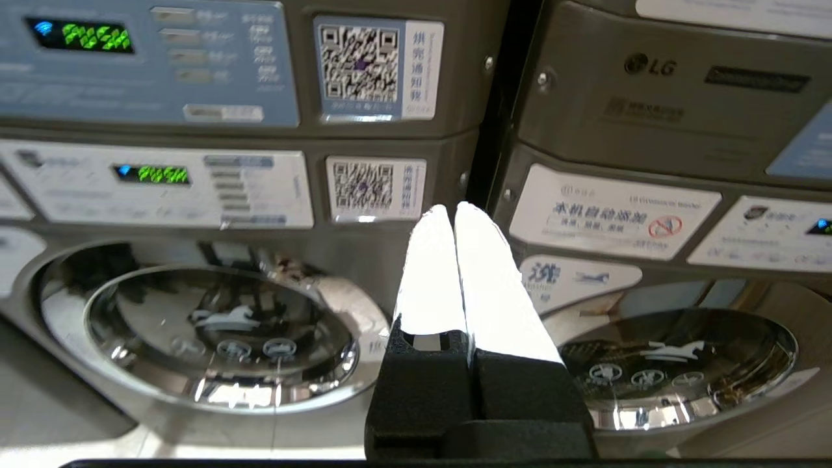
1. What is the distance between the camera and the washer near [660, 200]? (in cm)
42.4 cm.
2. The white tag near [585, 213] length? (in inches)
7.5 in.
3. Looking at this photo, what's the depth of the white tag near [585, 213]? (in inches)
17.5 in.
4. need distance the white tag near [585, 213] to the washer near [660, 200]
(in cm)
7.2 cm.
